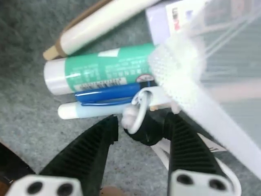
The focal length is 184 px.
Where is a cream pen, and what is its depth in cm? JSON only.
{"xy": [105, 24], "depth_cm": 8.8}
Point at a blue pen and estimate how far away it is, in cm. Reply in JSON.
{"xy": [105, 95], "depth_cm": 10.6}
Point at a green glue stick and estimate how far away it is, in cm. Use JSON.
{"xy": [102, 73], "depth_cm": 9.2}
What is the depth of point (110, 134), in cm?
12.0
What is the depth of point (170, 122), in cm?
12.0
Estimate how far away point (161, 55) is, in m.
0.088
